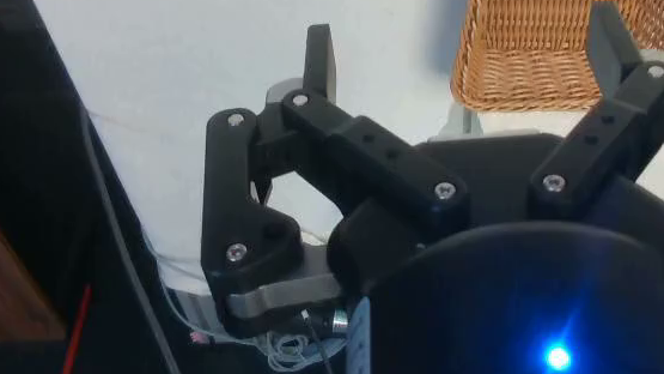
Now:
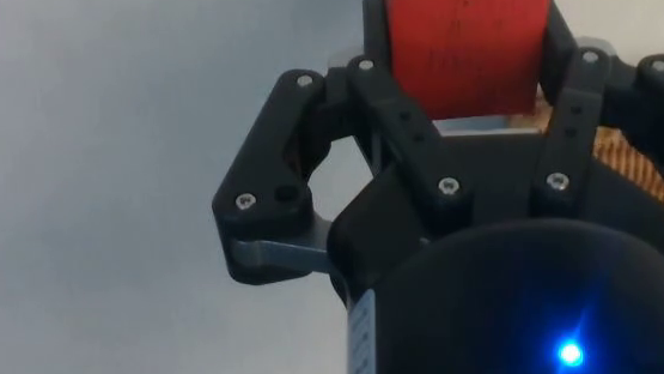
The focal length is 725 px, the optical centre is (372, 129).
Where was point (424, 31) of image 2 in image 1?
out of view
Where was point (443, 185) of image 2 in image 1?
moved
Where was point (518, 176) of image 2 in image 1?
moved
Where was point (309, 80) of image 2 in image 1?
moved
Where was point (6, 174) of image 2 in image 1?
out of view
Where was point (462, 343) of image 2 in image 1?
on the gripper
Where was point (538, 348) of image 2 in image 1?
on the gripper
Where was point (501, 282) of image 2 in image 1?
on the gripper
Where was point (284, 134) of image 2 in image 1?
moved
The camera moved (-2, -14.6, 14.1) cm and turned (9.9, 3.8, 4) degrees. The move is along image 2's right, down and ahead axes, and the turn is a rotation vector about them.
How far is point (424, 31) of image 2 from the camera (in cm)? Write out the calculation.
In image 1: out of view, so can't triangulate
Depth by eye ~ 20.2 cm
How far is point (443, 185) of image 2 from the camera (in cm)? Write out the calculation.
In image 1: it moved, so can't triangulate
Depth by eye ~ 13.7 cm
